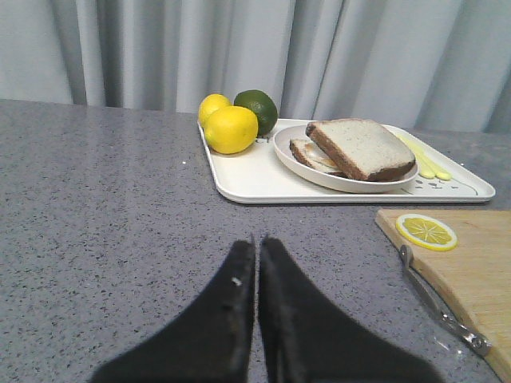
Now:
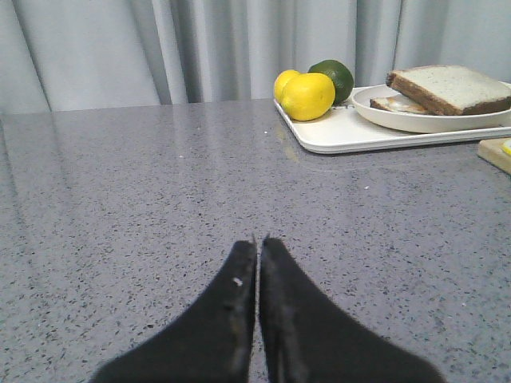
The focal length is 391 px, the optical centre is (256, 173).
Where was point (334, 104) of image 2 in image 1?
[256, 137]
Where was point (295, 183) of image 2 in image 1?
[204, 240]
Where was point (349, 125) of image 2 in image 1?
[267, 168]
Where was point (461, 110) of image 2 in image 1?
[366, 176]
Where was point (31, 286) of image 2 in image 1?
out of view
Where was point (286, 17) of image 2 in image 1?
[221, 35]
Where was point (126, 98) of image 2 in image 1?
[33, 91]
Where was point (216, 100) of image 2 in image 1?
[137, 108]
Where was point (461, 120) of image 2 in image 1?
[366, 185]
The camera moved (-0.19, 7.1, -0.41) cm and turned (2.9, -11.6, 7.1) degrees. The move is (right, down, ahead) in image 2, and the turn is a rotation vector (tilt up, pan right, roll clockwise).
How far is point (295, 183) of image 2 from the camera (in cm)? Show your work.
Match in image 1: (204, 240)
Lens distortion: small
With the camera's turn undone = (204, 240) rotated by (-2.9, 11.6, -7.1) degrees = (293, 261)
Parallax in y = 261 - 183 = 78 px
Pixels from centre = 261 - 173 = 88 px
Depth = (focal length · move down - pixels from centre · move ahead) / parallax = (391 · 7.1 - 88 · (-0.41)) / 78 = (2776.1 - (-36.08)) / 78 = 2812.18 / 78 = 36.1 cm
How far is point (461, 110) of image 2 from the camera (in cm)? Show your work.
Match in image 1: (366, 176)
Lens distortion: small
With the camera's turn undone = (366, 176) rotated by (-2.9, 11.6, -7.1) degrees = (459, 177)
Parallax in y = 177 - 110 = 67 px
Pixels from centre = 177 - 173 = 4 px
Depth = (focal length · move down - pixels from centre · move ahead) / parallax = (391 · 7.1 - 4 · (-0.41)) / 67 = (2776.1 - (-1.64)) / 67 = 2777.74 / 67 = 41.5 cm
